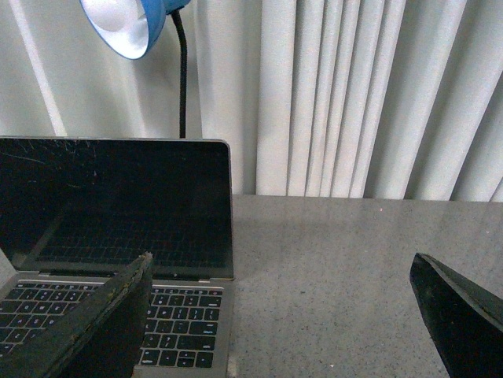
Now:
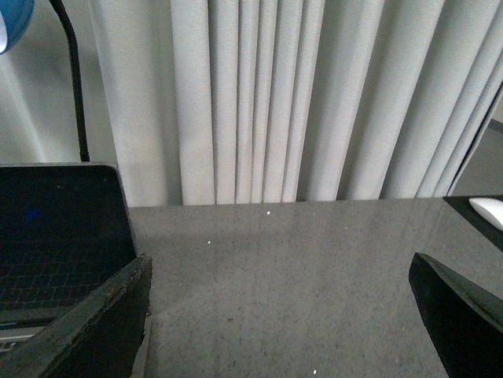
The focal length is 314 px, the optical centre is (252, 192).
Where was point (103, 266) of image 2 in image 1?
[202, 231]
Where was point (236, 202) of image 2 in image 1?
[305, 195]
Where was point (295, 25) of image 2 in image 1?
[374, 29]
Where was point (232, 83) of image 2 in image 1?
[311, 83]
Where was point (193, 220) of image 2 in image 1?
[267, 208]
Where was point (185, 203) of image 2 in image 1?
[259, 193]
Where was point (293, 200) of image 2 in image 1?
[361, 196]
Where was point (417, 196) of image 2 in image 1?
[493, 200]
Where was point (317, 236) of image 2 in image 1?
[384, 229]
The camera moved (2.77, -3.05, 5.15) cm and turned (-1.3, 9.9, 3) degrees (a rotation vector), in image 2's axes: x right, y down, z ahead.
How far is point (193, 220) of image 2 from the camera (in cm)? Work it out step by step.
Same point in image 1: (267, 208)
Lens distortion: small
Without the rotation = (267, 208) rotated by (1.3, -9.9, -3) degrees = (213, 202)
Shift in x = 213 - 193 = 20 px
Pixels from centre = 213 - 252 = -39 px
Depth = (focal length * move right - pixels from centre * move ahead) / shift = (314 * 2.77 - (-39) * 5.15) / 20 = (869.78 - (-200.85)) / 20 = 1070.63 / 20 = 53.5 cm
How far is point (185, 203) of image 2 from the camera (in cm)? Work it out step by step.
Same point in image 1: (259, 193)
Lens distortion: small
Without the rotation = (259, 193) rotated by (1.3, -9.9, -3) degrees = (204, 187)
Shift in x = 204 - 185 = 19 px
Pixels from centre = 204 - 252 = -48 px
Depth = (focal length * move right - pixels from centre * move ahead) / shift = (314 * 2.77 - (-48) * 5.15) / 19 = (869.78 - (-247.2)) / 19 = 1116.98 / 19 = 58.8 cm
